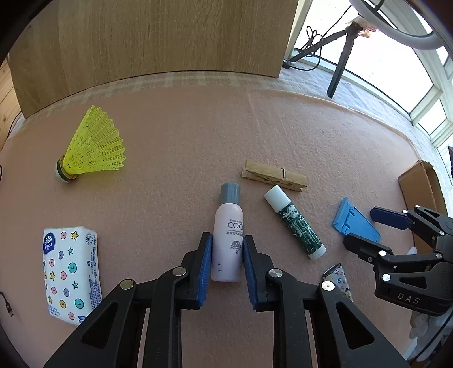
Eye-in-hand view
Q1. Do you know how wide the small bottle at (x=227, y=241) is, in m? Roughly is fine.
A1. It's about 0.02 meters across.

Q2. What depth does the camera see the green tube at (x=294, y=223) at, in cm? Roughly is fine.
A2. Looks like 13 centimeters.

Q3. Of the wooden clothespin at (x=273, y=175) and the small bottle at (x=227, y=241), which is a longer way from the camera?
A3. The wooden clothespin, I'd say.

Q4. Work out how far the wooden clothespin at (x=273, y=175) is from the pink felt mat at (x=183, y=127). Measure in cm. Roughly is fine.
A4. Estimated: 10 centimeters.

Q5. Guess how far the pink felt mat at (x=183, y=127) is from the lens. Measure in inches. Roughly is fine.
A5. Looks like 7 inches.

